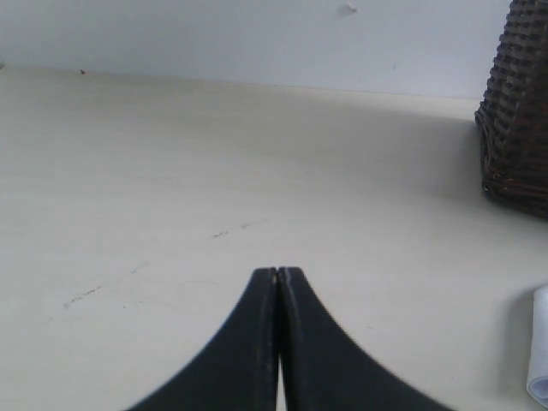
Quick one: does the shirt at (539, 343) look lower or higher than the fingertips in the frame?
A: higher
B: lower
B
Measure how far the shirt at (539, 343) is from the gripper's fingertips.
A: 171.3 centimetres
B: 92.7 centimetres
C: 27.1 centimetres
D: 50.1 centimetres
C
